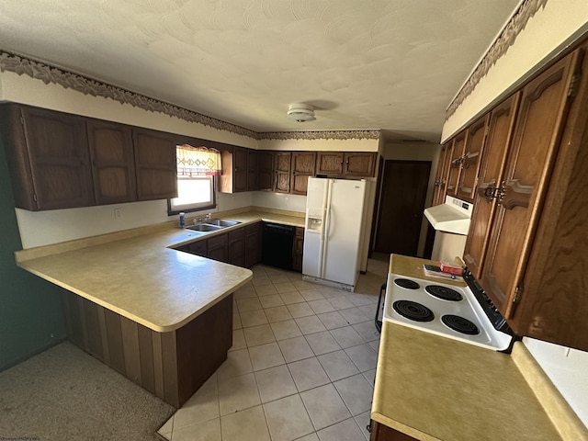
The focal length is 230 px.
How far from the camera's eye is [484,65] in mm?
1289

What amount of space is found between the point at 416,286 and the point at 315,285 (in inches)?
78.4

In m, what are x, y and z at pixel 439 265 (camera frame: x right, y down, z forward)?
(1.40, 0.44, 2.23)

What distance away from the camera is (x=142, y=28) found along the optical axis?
1199 millimetres

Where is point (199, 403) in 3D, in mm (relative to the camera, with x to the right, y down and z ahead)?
(-691, 1345, 1704)

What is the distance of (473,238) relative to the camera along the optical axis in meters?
1.25

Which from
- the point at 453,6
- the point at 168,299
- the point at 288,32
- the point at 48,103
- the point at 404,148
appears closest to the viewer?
the point at 453,6

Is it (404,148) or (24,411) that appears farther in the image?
(404,148)

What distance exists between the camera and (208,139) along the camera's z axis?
3283 millimetres

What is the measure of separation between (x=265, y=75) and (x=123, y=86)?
57.8 inches

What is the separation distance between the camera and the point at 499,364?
1109 millimetres

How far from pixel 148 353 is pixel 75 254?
1206 millimetres

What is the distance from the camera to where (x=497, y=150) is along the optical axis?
1.09 metres

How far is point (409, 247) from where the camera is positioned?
4.95 meters

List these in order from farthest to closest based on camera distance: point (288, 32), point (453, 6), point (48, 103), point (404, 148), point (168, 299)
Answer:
point (404, 148), point (48, 103), point (168, 299), point (288, 32), point (453, 6)

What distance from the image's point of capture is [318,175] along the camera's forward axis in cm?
396

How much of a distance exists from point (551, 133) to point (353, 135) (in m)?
3.10

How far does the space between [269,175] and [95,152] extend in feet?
8.75

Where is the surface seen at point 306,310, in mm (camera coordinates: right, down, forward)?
(159, 1151, 2984)

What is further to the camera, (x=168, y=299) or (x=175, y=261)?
(x=175, y=261)

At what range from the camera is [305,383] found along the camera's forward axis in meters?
1.93

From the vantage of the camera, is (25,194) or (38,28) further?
(25,194)

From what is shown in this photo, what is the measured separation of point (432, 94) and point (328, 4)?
4.52ft
